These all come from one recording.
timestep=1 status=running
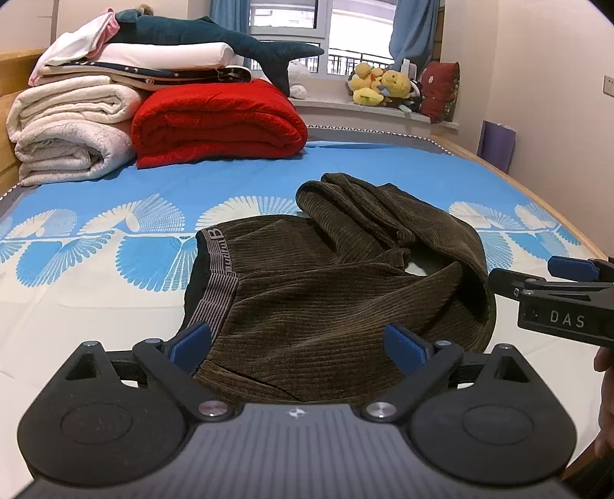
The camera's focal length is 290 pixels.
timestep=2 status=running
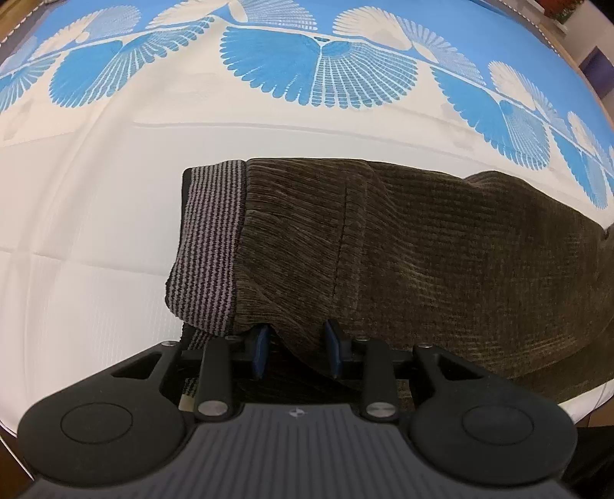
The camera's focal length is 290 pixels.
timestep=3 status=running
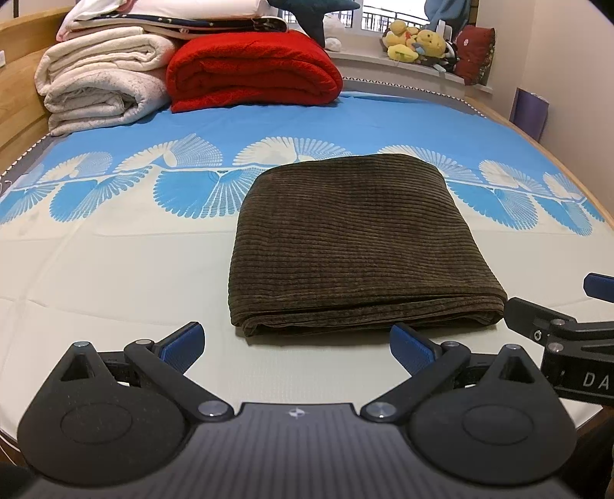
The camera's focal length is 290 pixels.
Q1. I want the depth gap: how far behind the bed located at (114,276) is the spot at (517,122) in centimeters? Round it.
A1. 72 cm

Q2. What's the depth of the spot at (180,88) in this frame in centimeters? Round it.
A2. 78 cm

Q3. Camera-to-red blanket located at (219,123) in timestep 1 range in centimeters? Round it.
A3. 80 cm

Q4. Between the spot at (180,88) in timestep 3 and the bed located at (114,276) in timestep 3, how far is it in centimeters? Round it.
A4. 74 cm

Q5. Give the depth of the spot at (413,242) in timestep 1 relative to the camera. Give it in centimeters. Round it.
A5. 47 cm

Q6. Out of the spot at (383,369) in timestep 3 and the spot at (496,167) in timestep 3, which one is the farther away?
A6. the spot at (496,167) in timestep 3

